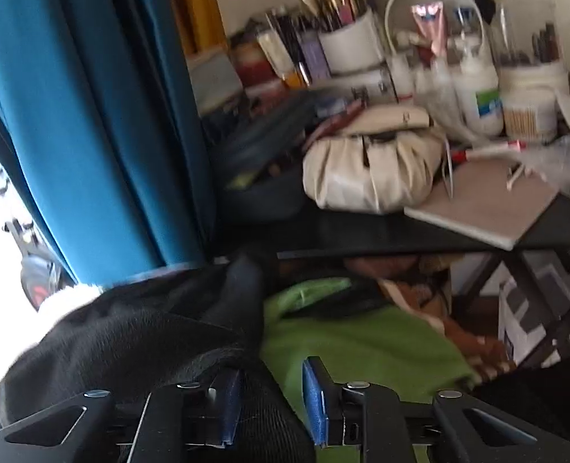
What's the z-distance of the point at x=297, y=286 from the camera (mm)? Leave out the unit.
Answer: 358
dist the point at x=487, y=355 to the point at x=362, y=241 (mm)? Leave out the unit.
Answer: 255
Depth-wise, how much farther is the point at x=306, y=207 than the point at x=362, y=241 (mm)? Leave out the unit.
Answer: 112
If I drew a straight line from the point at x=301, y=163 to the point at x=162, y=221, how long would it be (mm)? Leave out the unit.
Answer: 241
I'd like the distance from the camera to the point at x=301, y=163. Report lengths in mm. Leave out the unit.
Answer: 684
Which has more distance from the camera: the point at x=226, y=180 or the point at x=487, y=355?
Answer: point at x=226, y=180
